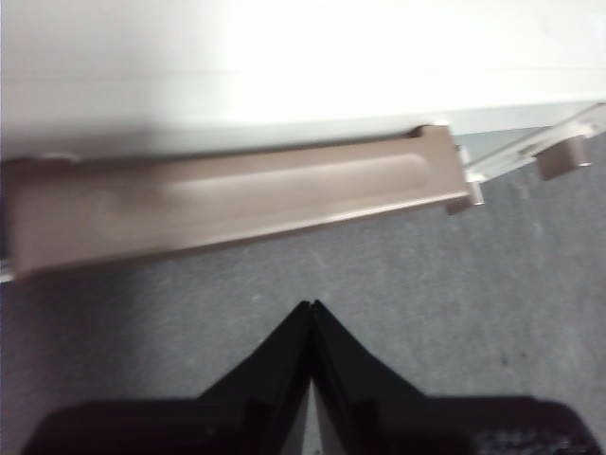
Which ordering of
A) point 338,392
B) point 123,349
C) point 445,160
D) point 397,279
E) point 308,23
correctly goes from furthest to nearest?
point 397,279 → point 123,349 → point 445,160 → point 308,23 → point 338,392

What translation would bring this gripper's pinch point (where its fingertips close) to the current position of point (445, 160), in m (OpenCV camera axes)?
(0.044, -0.049, 0.006)

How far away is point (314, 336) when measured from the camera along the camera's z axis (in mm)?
109

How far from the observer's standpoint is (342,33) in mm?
117

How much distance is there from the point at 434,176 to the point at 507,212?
0.326 metres

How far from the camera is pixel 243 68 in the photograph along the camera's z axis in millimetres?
104

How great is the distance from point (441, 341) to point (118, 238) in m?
0.317

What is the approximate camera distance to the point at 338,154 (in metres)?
0.124

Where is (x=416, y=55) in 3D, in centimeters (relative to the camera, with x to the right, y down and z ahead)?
(3.1, -5.0, 12.6)

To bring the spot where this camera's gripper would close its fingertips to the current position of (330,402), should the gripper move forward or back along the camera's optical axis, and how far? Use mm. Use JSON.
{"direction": "back", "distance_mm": 42}

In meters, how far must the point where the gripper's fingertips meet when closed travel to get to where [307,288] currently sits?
0.191

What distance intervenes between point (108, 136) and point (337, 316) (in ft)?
0.841

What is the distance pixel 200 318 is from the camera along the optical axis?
288mm

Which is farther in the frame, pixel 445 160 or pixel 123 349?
pixel 123 349

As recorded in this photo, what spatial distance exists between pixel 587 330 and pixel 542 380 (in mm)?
85

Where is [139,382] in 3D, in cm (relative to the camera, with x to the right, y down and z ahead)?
(-10.4, 9.5, 26.5)

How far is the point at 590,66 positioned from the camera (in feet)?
0.527

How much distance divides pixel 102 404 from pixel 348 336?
6.0cm

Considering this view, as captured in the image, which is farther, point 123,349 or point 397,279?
point 397,279

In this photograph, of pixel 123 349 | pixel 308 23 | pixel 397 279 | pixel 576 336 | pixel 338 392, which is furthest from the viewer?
pixel 576 336

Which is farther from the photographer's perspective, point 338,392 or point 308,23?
point 308,23

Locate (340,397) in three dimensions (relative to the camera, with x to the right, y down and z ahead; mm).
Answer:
(6, 31, 79)

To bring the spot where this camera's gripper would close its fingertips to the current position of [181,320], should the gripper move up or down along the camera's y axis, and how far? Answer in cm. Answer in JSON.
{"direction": "down", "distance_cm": 3.4}

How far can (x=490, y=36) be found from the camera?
0.141 metres

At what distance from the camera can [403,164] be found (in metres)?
0.132

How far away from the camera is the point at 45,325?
0.252m

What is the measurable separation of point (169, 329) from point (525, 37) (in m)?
0.247
